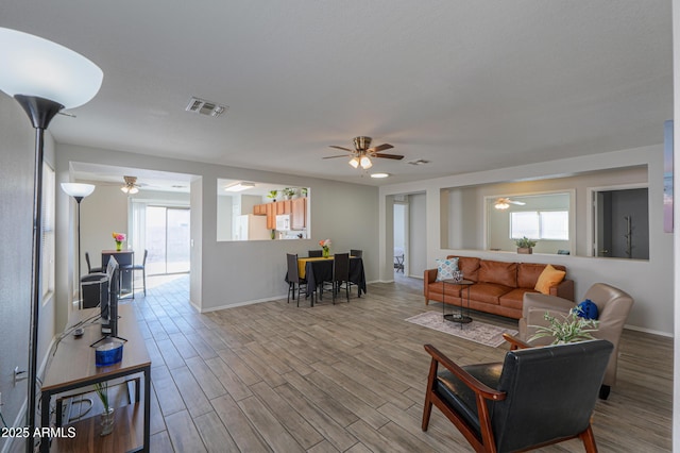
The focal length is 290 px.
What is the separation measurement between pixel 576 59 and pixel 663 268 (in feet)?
12.3

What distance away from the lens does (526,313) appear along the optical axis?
3.31 m

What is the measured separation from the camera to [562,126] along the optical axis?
3.12 metres

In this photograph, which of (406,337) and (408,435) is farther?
(406,337)

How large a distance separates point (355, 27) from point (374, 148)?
2011 mm

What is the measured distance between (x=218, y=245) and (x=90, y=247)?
13.5 ft

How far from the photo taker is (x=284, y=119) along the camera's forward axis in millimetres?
2936

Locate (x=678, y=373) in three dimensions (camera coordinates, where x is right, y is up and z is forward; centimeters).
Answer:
(100, -43, 85)

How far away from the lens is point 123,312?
8.65 ft

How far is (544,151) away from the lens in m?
4.09

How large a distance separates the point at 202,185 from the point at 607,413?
220 inches

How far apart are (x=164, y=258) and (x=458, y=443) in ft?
29.8

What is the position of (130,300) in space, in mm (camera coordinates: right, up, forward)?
(-4182, -1471, 5777)

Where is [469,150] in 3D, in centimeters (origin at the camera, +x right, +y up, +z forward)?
(180, 106, 405)

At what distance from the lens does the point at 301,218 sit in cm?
656

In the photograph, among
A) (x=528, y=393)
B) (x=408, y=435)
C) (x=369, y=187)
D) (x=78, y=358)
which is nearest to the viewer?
(x=528, y=393)

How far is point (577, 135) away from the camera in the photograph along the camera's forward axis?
3.43 m

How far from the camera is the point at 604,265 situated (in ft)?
14.2

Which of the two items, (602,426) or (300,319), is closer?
(602,426)

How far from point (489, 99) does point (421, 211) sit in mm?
6031

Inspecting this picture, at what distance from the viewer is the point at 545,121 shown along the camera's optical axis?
3.00 metres

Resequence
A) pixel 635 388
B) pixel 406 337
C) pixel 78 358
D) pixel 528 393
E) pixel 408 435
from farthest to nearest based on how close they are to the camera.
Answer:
pixel 406 337 > pixel 635 388 > pixel 408 435 > pixel 78 358 > pixel 528 393
